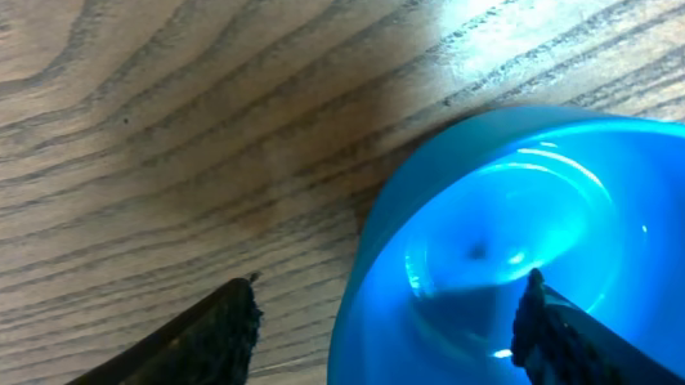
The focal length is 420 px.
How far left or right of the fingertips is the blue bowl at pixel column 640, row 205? Approximately 5.8cm to the right.
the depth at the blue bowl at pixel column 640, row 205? I'd say 9.7cm.
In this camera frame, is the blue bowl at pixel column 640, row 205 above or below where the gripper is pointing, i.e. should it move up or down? In the picture, up.
